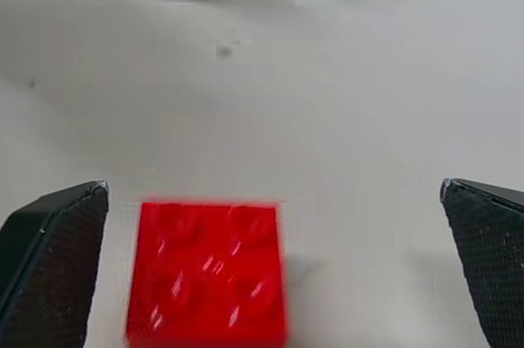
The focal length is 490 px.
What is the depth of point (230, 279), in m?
0.100
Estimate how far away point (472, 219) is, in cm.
9.2
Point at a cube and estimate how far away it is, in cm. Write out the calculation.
Position in the image: (208, 272)
Edge pixels: (130, 296), (287, 296)
Size in pixels = 287 - 130 = 157 px
True size ~ 3.2 cm
Depth = focal length * true size / size in pixels = 490 * 3.2 / 157 = 10.0 cm
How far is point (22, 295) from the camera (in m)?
0.063
